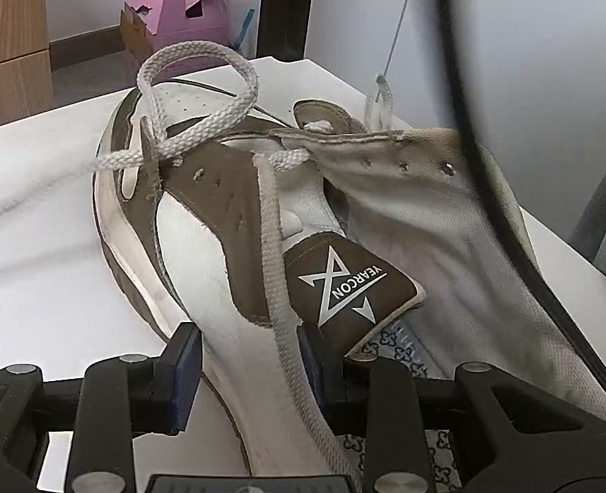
For this image, determine the depth of point (45, 141).
Its depth is about 0.273 m.
If I drew a straight line from point (19, 132) to point (398, 477), how long would it be?
Looks like 0.298 m.
What's the z-distance of point (577, 212) from the camera?
It's about 0.497 m away.
Report the depth value at point (476, 58).
The camera is 0.518 m from point (476, 58).
